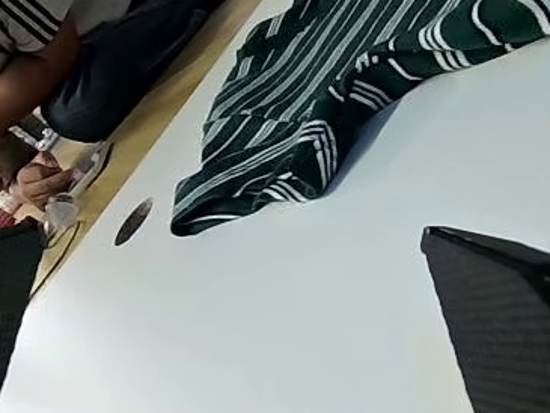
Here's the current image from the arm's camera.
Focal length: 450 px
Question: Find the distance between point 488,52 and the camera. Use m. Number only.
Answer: 0.194

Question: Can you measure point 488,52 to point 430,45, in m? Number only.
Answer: 0.023

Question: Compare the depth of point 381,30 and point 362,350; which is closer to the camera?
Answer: point 362,350

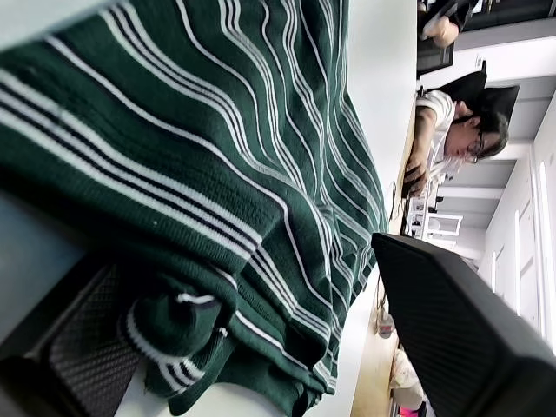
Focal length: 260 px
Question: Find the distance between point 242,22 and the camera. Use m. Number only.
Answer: 0.090

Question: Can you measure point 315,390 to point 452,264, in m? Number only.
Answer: 0.149

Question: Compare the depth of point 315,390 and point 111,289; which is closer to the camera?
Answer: point 111,289

